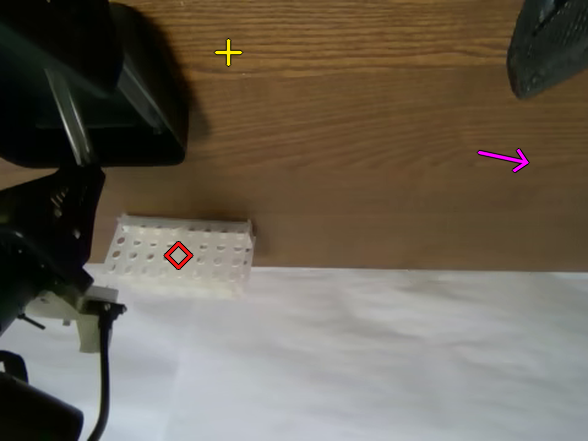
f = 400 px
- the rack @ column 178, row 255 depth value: 20 in
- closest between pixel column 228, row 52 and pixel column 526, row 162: pixel column 228, row 52
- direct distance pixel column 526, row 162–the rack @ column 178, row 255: 16 in
